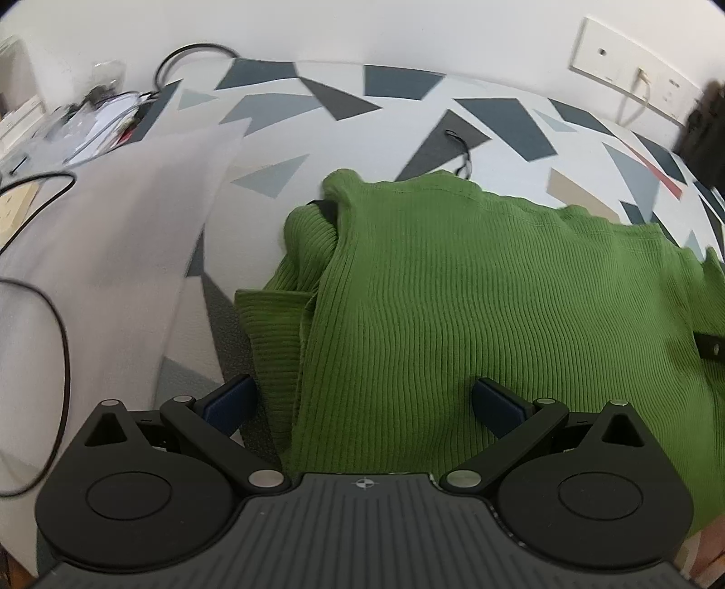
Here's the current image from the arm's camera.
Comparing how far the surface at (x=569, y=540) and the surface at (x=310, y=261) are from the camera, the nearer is the surface at (x=569, y=540).
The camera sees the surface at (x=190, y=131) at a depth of 0.27 m.
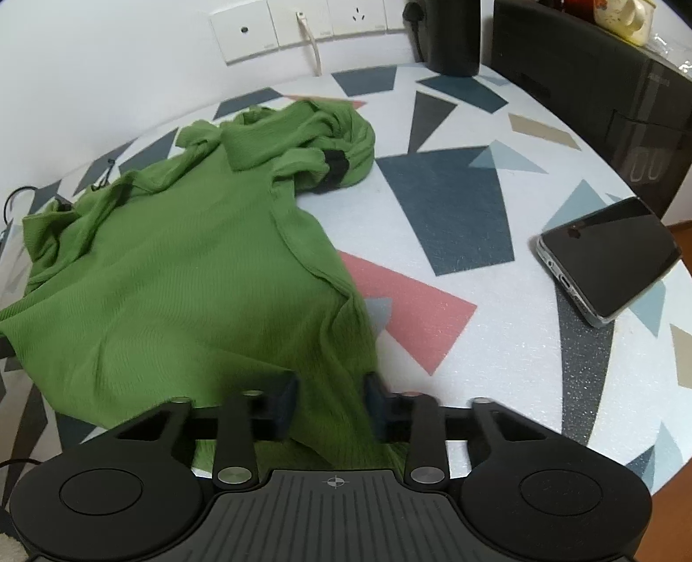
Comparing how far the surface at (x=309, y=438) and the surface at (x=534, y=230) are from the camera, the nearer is the surface at (x=309, y=438).
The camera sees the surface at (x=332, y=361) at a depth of 0.15 m.
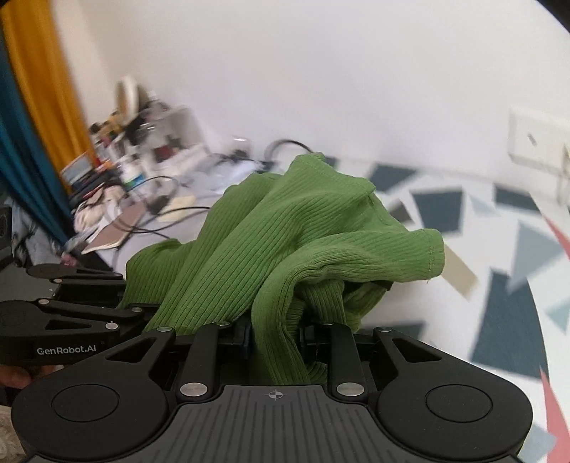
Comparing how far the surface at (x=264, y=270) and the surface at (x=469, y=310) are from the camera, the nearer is the surface at (x=264, y=270).
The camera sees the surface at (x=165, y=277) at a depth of 0.15 m.
